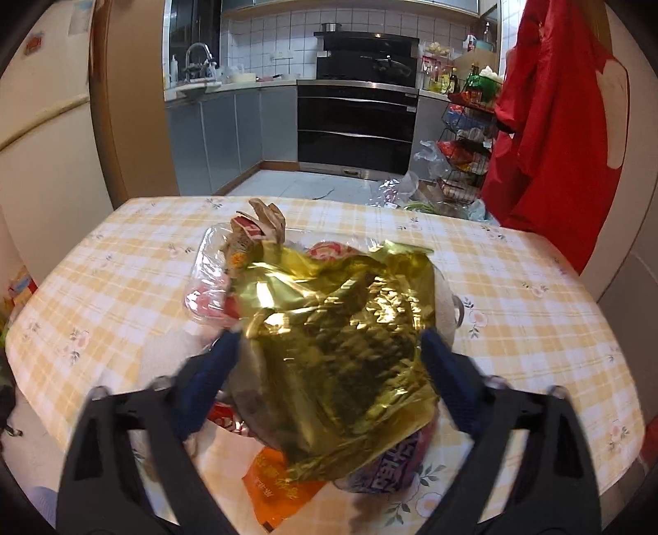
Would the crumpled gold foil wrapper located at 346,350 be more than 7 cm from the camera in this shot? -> Yes.
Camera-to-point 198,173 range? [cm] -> 128.3 cm.
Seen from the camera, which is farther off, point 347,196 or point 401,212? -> Point 347,196.
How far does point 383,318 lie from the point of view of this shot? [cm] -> 10.7 cm.
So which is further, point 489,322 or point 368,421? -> Point 489,322.
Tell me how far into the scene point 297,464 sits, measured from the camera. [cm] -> 9.5 cm.
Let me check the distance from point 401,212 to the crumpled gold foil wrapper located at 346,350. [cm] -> 44.6 cm.
